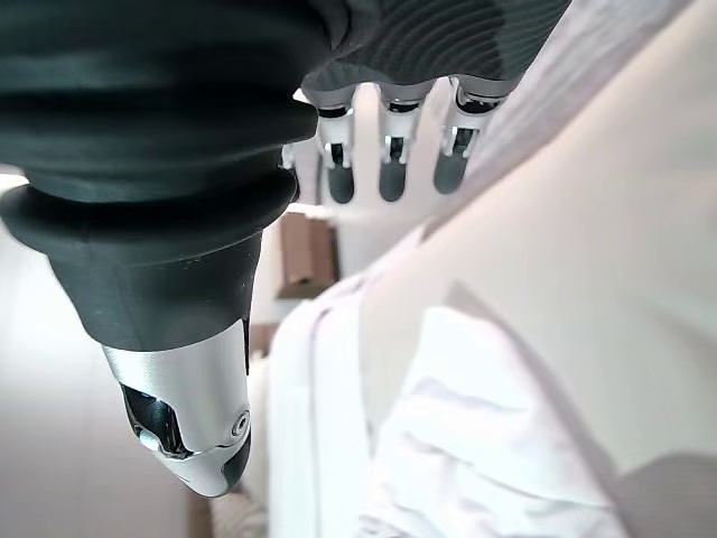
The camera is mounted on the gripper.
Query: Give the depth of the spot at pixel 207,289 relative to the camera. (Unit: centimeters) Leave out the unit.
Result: 7.7
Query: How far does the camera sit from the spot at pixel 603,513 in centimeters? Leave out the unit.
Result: 27.0
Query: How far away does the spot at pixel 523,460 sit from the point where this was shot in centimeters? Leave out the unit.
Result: 30.4
